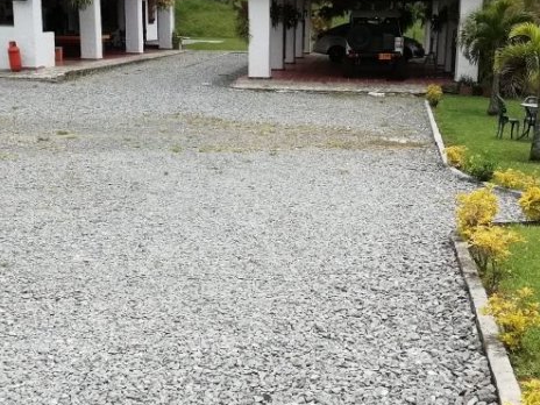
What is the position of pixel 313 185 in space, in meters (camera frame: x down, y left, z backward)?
(-0.22, -0.56, -10.11)

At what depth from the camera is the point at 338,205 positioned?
29.8ft

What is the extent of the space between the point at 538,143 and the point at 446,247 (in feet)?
17.6

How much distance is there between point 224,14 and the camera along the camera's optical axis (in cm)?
4641

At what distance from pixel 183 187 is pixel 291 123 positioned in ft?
19.6

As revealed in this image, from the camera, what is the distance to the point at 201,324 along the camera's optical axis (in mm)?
5569

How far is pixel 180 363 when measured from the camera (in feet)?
16.2

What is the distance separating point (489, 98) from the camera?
20822mm

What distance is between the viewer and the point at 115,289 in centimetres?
625

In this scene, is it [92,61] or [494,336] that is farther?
[92,61]

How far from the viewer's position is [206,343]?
523 cm

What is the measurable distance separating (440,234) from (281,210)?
72.6 inches

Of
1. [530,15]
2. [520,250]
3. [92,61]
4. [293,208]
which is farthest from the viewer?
[92,61]

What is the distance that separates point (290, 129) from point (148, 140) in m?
2.83

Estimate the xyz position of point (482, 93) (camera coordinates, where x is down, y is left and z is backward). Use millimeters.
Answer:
(-2971, -5808, -21453)

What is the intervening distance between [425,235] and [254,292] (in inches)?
95.2

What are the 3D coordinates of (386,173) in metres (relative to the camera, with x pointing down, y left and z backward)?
(-0.40, -1.63, -10.96)

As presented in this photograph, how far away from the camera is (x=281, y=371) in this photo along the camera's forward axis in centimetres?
483

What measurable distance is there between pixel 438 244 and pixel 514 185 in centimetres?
241

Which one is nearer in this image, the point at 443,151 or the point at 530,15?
the point at 443,151

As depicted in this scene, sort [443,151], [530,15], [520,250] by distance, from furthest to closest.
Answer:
[530,15] → [443,151] → [520,250]

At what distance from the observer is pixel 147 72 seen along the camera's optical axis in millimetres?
24718

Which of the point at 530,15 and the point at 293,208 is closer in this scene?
the point at 293,208
